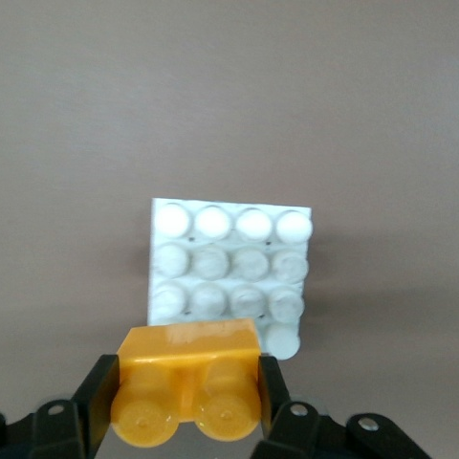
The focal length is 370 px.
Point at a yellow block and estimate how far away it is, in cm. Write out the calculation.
Position in the image: (185, 372)
Edge pixels: (120, 388), (256, 378)
Apparent size = sqrt((256 - 120)^2 + (388 - 378)^2) = 136 px
Actual size ≈ 5.3 cm
Distance = focal length * actual size / apparent size = 370 * 5.3 / 136 = 14.4 cm
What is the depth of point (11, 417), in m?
0.324
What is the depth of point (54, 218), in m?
0.299
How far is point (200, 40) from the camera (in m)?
0.283
